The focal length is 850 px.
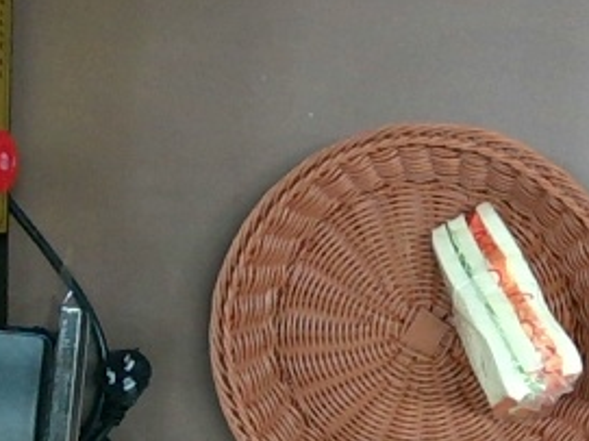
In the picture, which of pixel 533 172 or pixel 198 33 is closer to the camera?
pixel 533 172

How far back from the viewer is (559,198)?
54.8 centimetres

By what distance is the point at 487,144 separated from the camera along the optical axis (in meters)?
0.560

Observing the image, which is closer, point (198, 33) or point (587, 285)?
point (587, 285)

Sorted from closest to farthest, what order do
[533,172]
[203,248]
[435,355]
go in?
[533,172] → [435,355] → [203,248]

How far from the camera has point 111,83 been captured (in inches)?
25.44

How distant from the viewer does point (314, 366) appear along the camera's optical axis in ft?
1.990

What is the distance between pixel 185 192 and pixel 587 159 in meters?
0.293

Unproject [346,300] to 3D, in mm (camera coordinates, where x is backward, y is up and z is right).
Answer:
(-604, -58, 38)

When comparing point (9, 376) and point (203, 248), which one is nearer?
point (9, 376)

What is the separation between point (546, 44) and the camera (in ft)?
1.972

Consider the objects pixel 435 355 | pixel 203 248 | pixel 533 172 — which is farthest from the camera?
pixel 203 248

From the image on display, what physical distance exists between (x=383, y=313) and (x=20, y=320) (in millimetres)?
270

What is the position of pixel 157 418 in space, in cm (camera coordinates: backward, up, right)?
(-64.0, -14.9, -10.1)

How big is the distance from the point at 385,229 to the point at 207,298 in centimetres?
14.2

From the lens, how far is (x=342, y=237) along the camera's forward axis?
60.3 cm

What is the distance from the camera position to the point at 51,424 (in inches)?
22.29

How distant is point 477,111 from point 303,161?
0.135m

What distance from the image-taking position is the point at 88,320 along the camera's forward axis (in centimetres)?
57.7

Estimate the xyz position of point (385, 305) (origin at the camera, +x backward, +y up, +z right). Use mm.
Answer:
(-599, -61, 66)

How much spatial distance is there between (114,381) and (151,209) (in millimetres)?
127

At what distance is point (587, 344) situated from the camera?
566 mm

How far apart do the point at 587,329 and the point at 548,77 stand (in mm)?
183
